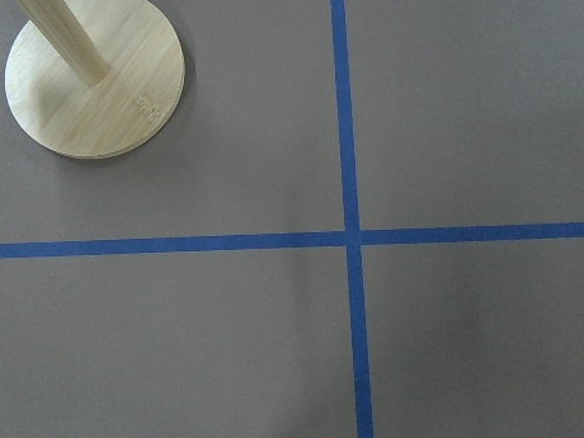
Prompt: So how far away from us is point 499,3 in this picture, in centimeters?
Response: Roughly 42.7 cm.

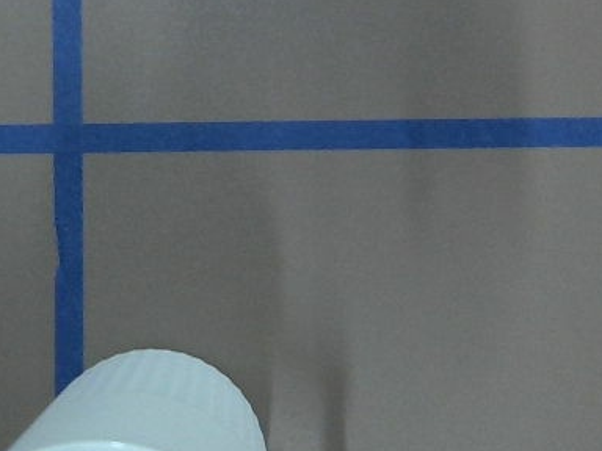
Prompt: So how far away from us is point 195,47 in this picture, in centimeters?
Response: Roughly 24.2 cm.

